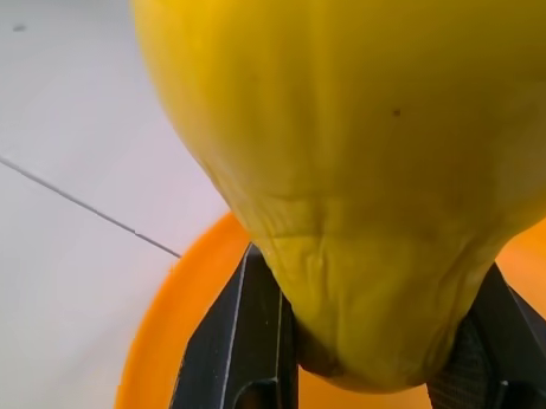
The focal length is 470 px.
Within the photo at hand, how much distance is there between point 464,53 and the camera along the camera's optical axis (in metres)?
0.043

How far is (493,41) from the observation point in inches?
1.67

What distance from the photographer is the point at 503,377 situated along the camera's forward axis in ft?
0.179

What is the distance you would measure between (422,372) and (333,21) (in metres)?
0.049

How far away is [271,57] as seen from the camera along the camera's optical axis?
0.159ft

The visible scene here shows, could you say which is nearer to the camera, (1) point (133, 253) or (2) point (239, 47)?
(2) point (239, 47)

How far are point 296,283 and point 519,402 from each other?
31mm

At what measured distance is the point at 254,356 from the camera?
5.7cm

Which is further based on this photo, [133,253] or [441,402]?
[133,253]

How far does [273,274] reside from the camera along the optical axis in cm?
6.8

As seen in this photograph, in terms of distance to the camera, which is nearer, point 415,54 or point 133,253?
point 415,54

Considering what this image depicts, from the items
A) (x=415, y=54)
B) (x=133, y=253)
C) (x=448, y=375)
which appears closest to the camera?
(x=415, y=54)

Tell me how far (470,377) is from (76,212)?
201 millimetres

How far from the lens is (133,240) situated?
0.680 ft

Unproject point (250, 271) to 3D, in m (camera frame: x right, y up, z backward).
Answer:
(-0.003, -0.010, -0.069)

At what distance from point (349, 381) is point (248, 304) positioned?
0.019 metres

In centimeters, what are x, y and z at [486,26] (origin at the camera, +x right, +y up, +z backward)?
(1.9, 1.6, -4.2)

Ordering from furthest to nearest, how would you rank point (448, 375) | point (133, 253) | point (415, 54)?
point (133, 253) > point (448, 375) > point (415, 54)

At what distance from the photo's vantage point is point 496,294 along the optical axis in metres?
0.064

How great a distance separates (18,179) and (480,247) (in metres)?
0.242

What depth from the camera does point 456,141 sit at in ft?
0.159

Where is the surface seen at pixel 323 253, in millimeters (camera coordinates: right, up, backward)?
(6, -6, -55)
